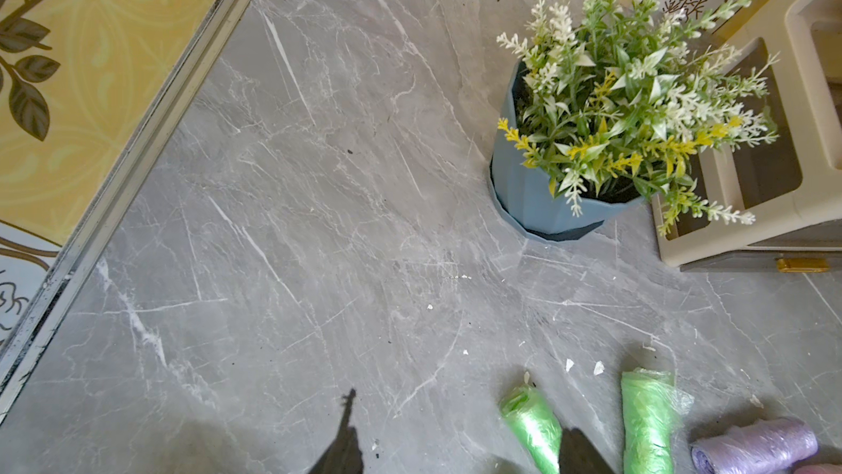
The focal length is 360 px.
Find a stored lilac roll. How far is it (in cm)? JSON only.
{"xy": [756, 450], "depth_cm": 30.7}
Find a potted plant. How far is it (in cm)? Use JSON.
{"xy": [618, 103], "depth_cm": 21.8}
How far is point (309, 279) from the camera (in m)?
0.319
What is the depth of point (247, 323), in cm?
30.4
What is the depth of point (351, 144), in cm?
35.5
